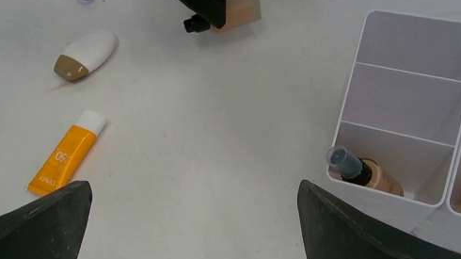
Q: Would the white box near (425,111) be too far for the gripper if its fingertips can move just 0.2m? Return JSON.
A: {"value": true}
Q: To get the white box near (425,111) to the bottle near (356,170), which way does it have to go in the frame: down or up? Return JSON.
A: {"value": "down"}
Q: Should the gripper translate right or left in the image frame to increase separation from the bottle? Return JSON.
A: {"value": "left"}
